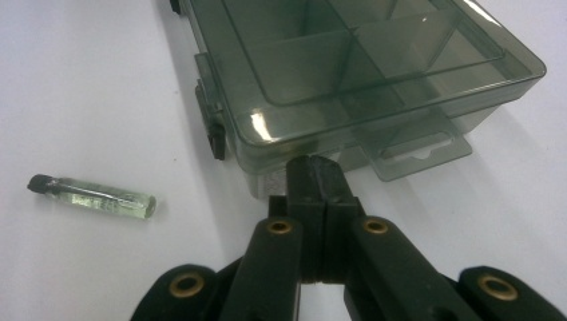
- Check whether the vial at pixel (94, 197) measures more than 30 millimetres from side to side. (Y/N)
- N
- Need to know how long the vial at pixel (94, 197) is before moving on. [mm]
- 52 millimetres
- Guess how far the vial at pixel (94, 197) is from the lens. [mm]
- 126 millimetres
